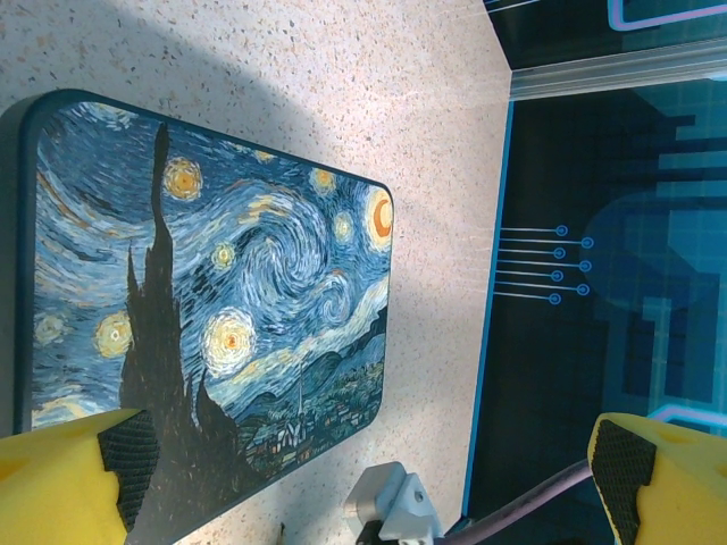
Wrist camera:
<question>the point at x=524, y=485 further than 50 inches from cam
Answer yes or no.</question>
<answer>no</answer>
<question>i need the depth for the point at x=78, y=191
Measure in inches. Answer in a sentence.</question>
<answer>That's 4.1 inches.</answer>
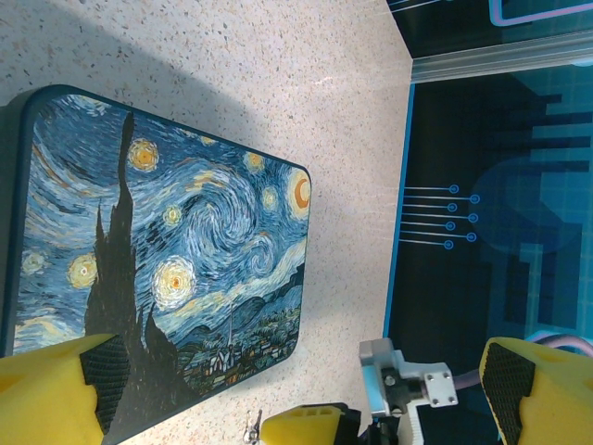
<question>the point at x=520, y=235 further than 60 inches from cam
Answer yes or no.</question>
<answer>no</answer>
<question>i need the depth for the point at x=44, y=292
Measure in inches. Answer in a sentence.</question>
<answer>That's 4.4 inches.</answer>
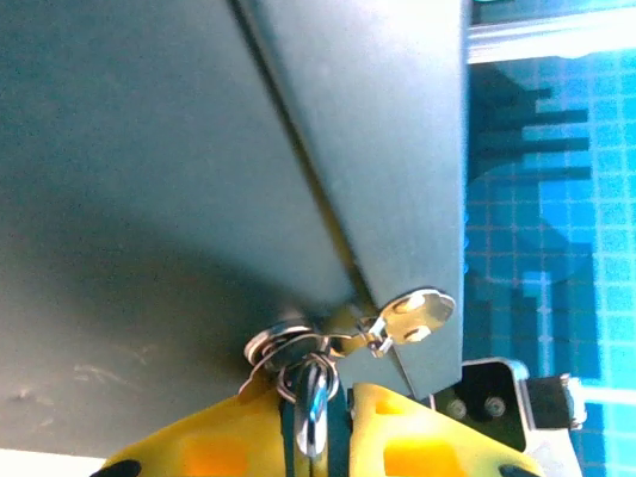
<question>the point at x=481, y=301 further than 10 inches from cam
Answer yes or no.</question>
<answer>yes</answer>
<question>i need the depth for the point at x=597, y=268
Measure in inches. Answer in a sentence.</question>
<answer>That's 24.3 inches.</answer>
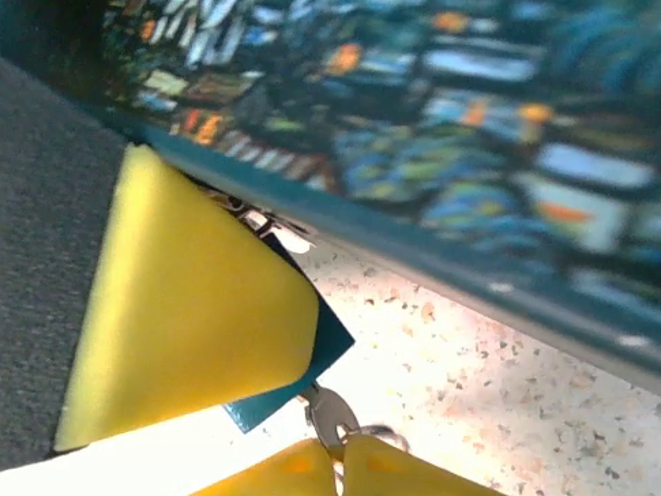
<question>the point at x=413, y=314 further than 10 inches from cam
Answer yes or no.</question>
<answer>no</answer>
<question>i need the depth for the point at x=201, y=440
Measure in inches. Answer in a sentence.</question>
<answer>That's 6.3 inches.</answer>
